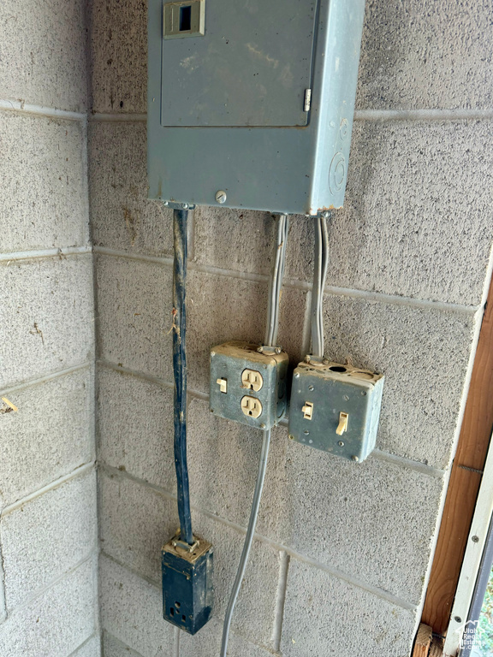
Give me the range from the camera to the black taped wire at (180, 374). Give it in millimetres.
962 mm.
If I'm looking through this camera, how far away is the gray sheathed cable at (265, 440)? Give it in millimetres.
915 mm.
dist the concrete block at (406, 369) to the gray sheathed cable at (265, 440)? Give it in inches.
8.5 in.
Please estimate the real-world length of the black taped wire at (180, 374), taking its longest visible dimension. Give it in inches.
18.5 in.
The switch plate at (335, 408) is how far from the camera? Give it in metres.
0.834 m.
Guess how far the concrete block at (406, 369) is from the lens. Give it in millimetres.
836 mm.
